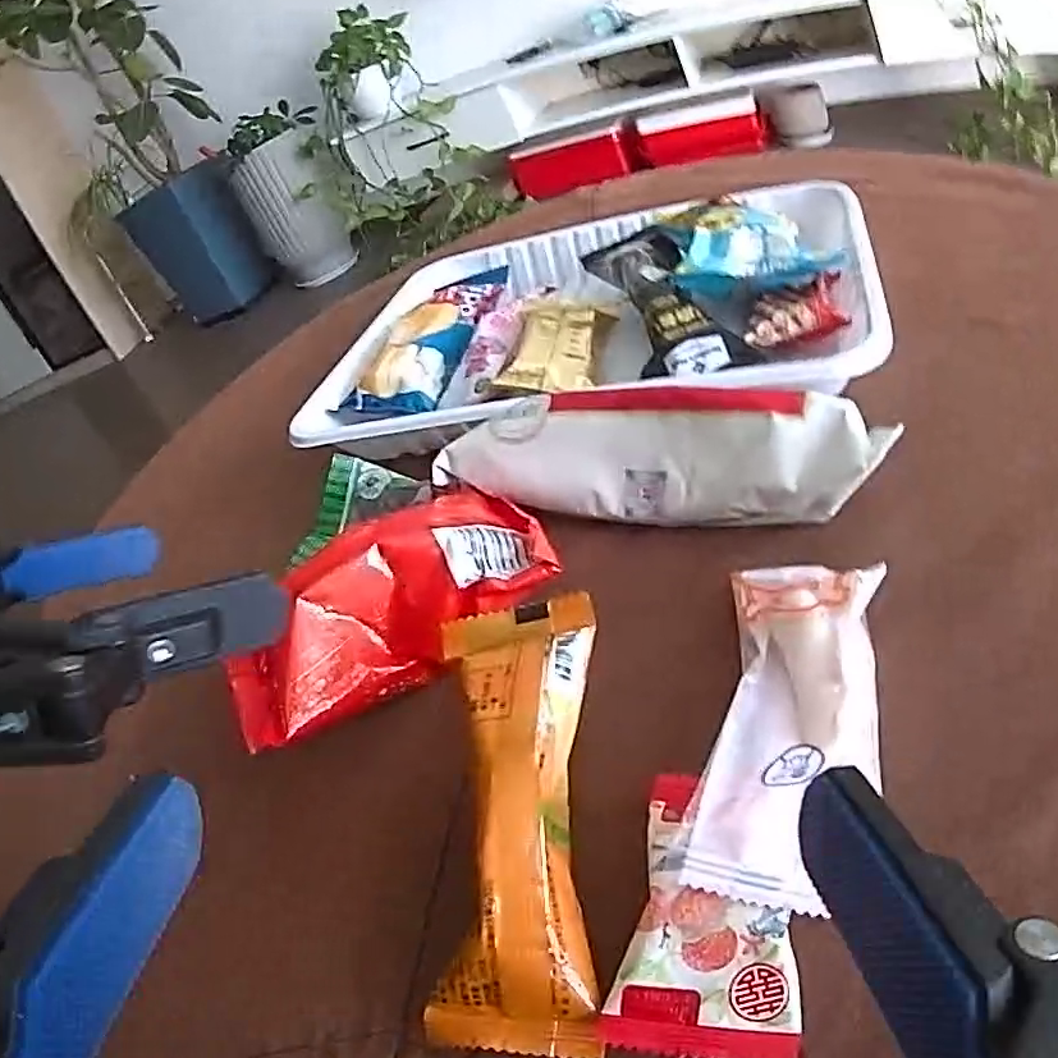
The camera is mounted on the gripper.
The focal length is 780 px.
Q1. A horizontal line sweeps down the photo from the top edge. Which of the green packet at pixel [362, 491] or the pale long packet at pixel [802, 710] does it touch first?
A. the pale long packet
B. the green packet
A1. B

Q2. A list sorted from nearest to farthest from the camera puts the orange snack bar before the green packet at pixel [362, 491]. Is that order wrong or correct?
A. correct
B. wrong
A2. A

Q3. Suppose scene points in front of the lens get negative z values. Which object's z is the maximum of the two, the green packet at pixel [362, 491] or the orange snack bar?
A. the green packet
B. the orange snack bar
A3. B

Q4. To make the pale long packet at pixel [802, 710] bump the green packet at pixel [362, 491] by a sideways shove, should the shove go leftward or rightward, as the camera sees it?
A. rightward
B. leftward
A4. B

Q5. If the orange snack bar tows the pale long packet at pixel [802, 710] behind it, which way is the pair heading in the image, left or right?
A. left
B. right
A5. A

